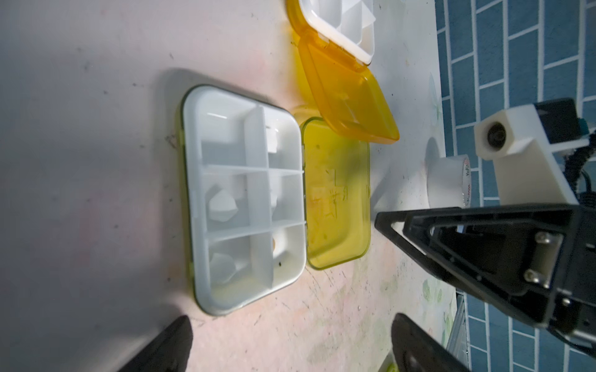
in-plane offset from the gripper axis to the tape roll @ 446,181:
24.4 cm right, then 3.6 cm down.
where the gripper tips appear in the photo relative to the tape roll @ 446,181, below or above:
Below.
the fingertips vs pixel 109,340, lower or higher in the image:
Higher.
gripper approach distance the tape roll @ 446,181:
24.1 cm.
